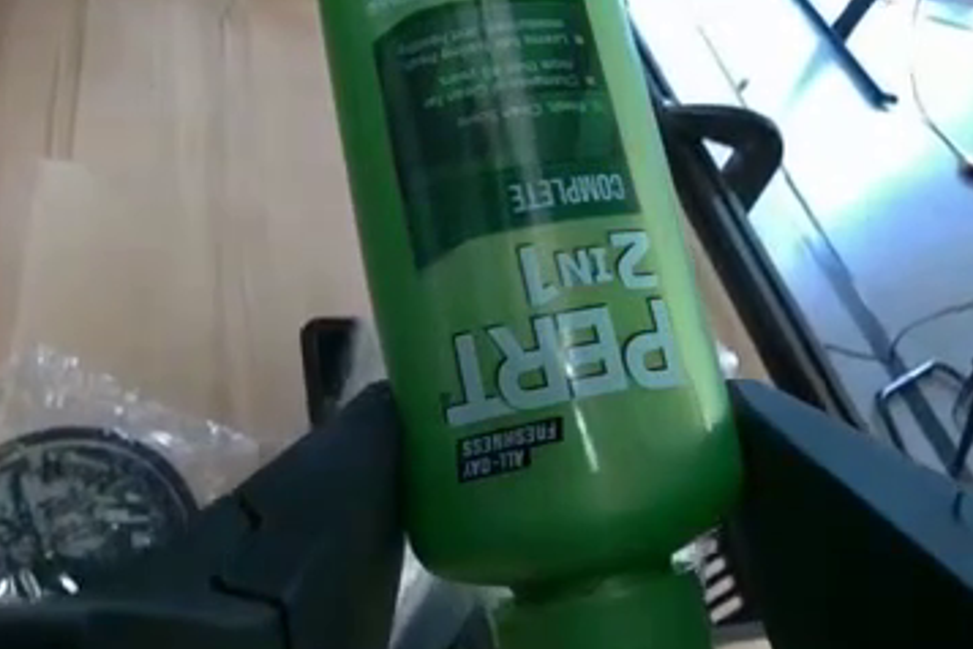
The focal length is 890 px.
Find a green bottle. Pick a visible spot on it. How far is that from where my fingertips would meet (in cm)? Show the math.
Where the fingertips would meet: at (580, 410), depth ≈ 10.9 cm
Green bottle: at (546, 339), depth ≈ 9.2 cm
Forward = object depth − fingertip depth = 9.2 − 10.9 = -1.7 cm
Right of the fingertips ≈ -0.5 cm
Down from the fingertips ≈ -1.0 cm
Distance = √(forward² + right² + down²) = √((-1.7)² + (-0.5)² + (-1.0)²) = 2.0 cm
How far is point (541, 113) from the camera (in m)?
0.099
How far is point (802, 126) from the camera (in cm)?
258.4
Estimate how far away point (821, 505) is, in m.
0.078
